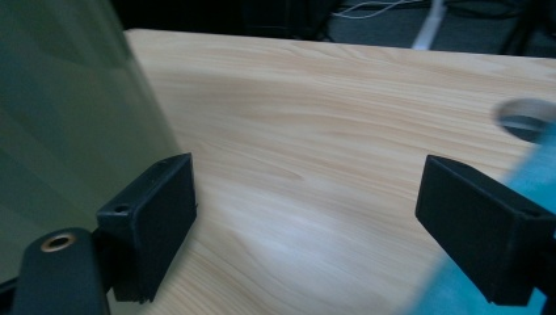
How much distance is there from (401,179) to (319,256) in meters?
0.078

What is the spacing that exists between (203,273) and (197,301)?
16 millimetres

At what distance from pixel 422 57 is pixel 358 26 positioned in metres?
1.500

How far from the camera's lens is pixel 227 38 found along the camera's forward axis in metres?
0.391

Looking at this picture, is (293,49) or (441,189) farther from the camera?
(293,49)

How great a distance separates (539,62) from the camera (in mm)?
245

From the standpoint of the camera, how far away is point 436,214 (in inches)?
3.53

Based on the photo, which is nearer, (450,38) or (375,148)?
(375,148)

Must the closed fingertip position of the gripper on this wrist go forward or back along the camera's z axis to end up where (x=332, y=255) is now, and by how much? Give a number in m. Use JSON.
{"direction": "forward", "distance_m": 0.054}

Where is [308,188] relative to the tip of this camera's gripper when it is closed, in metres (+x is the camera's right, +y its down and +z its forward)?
(0.013, 0.015, 0.089)

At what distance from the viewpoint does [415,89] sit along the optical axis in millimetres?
250

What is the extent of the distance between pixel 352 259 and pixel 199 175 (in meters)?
0.131

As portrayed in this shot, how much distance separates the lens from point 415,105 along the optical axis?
23.7 centimetres

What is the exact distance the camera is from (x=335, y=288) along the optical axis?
0.155 metres

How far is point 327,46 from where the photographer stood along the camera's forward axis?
0.328 meters

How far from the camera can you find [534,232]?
0.202 ft

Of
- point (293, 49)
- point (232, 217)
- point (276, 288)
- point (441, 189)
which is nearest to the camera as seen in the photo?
point (441, 189)

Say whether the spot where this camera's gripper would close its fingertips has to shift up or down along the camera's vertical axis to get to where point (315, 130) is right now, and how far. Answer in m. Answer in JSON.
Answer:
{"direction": "up", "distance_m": 0.029}

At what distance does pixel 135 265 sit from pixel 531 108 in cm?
27.5

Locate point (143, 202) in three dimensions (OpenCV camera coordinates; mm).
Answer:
(-31, 11, 66)

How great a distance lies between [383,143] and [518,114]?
10.2 centimetres

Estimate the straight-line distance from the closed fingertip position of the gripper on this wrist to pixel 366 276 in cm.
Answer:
8.3

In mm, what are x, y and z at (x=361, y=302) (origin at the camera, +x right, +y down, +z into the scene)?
(44, 76, 147)

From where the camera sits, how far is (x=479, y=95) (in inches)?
9.12

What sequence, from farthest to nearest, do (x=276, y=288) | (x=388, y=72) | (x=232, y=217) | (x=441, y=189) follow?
(x=388, y=72) → (x=232, y=217) → (x=276, y=288) → (x=441, y=189)

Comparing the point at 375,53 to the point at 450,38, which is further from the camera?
the point at 450,38

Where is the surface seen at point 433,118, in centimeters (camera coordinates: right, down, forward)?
(12.3, -3.0, 22.4)
